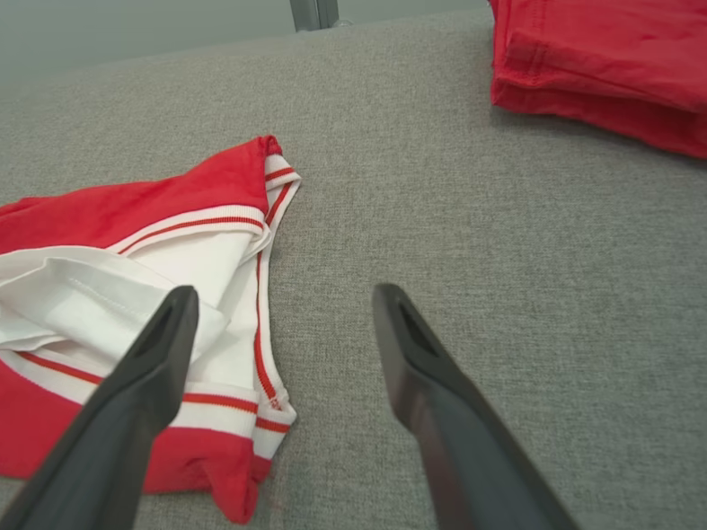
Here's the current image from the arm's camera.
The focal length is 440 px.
At what distance from the camera does pixel (215, 473) appear (centimetres)? No need to be exact.
Answer: 14 centimetres from the camera.
Along the viewing direction, how far away is pixel (55, 276) (centimetres)? No need to be exact.
Answer: 17 centimetres, roughly.
Next: pixel (699, 4) or pixel (225, 27), which is closer to the camera?
Answer: Should be pixel (699, 4).
Is distance camera to pixel (8, 261) smaller than 9 centimetres? Yes or no?
Answer: No.
What is the distance between the camera and pixel (247, 155) (centimetres)? No need to be exact.
Answer: It's roughly 23 centimetres from the lens.
From where this photo was taken, how far away is pixel (262, 499) (centimetres)? No need to be exact.
Answer: The depth is 16 centimetres.
how far between pixel (215, 473) and pixel (262, 499)
(in centimetres) No need to be exact.
Answer: Around 3 centimetres, point to point.
